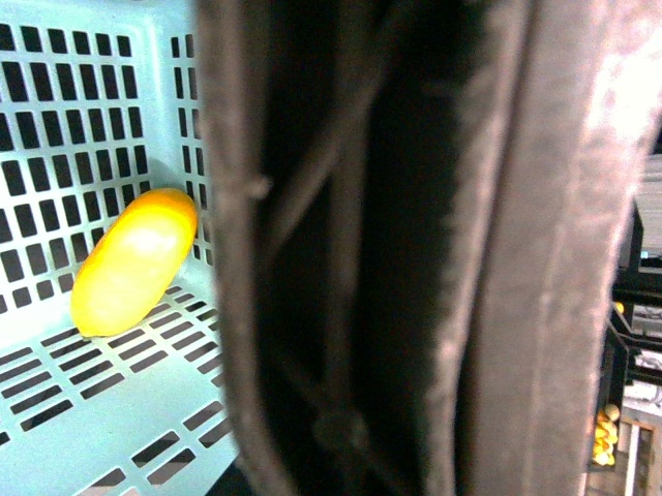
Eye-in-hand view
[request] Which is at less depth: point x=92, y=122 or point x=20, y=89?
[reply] Point x=20, y=89.
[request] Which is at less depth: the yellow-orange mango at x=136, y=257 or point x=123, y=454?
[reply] Point x=123, y=454.
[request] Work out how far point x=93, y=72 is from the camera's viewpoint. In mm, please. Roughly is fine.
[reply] Approx. 260mm.
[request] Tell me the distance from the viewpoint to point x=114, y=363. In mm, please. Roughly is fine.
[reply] Approx. 268mm.
